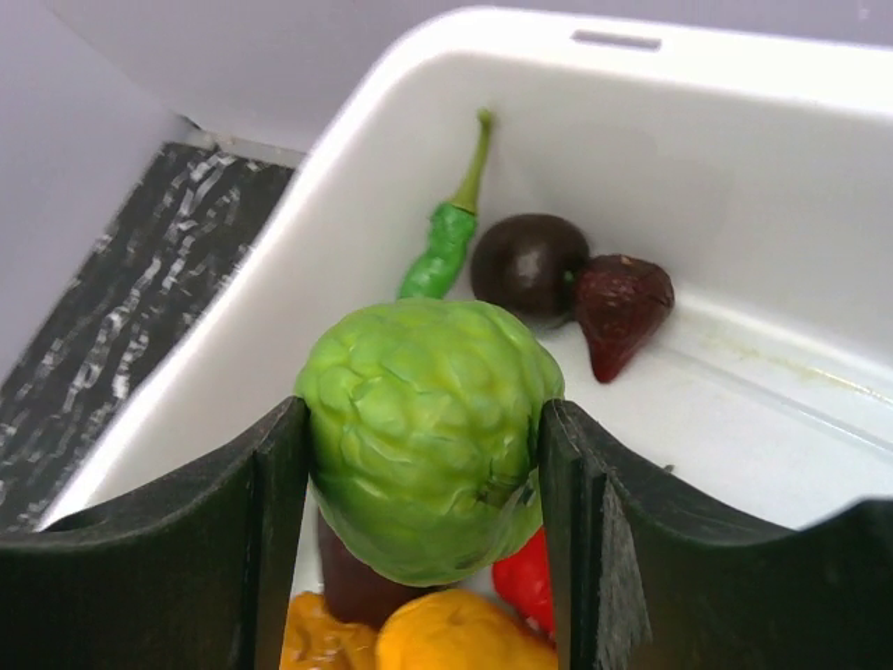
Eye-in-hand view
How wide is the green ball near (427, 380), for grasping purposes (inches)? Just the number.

2.0

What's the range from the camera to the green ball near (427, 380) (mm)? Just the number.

127

